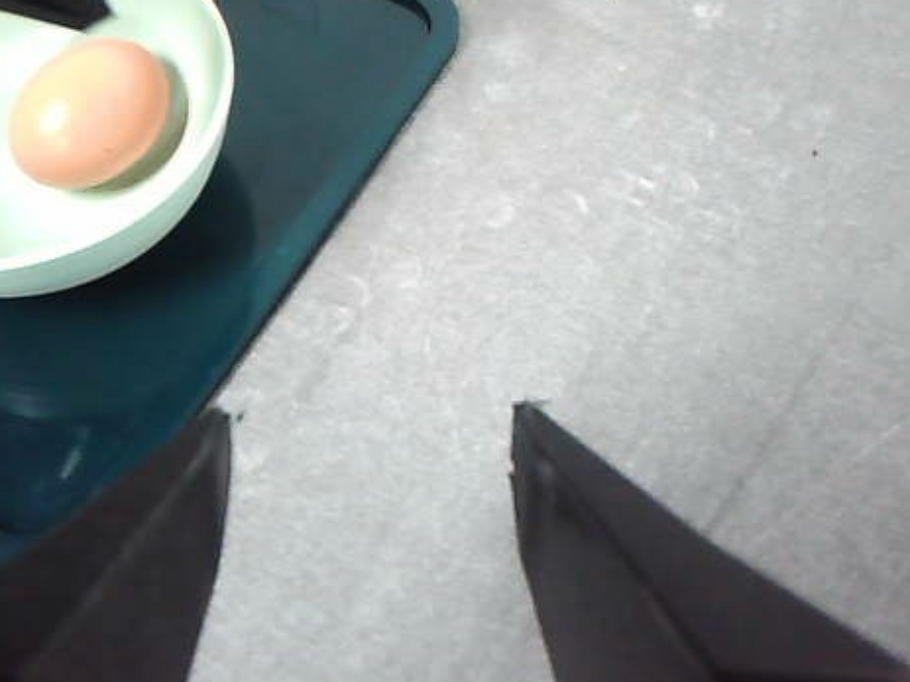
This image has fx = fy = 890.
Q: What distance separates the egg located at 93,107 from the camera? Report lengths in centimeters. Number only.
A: 29.4
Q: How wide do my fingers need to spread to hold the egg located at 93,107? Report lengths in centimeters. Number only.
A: 5.7
